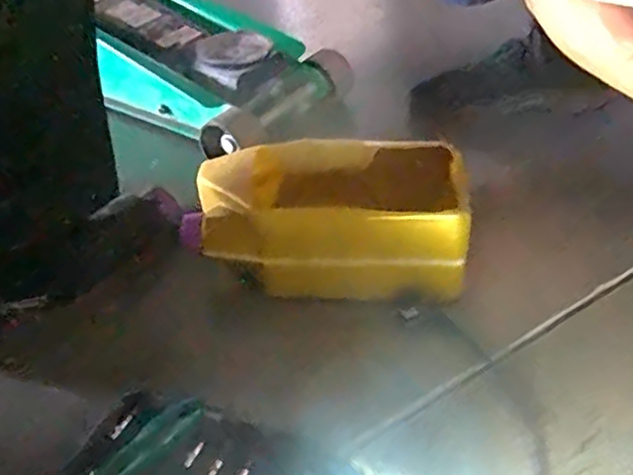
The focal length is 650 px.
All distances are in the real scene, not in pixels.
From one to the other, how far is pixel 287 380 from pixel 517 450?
0.21m

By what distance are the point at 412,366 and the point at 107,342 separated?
0.28 m

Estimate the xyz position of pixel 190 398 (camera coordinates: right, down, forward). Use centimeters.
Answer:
(-11.0, 14.0, 56.3)

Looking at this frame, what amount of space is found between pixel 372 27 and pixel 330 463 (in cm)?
129.6

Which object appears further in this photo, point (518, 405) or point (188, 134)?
point (188, 134)

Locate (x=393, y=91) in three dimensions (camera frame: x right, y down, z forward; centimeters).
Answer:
(19.1, -36.4, 161.7)

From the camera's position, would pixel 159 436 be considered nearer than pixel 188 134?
Yes

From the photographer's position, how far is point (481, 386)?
1.919ft

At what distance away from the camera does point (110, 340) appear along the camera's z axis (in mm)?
580

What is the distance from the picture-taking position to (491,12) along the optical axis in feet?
4.45

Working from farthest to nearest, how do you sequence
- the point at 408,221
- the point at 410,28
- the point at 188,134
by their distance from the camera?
the point at 410,28 > the point at 188,134 > the point at 408,221

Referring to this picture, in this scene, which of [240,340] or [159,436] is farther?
[240,340]

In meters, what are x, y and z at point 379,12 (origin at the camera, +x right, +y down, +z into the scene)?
(0.153, -0.548, 1.579)

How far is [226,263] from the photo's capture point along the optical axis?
657 millimetres

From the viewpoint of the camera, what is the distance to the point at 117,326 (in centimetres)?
58.6

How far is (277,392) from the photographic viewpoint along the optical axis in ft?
1.89

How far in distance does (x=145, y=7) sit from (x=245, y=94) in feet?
0.88

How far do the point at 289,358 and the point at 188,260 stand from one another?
141 mm

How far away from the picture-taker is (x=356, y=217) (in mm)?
615

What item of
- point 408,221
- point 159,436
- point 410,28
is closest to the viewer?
point 159,436

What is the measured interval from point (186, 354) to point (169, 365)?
1.8 cm

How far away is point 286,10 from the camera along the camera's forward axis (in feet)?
5.64

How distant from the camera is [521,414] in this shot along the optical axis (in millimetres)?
565
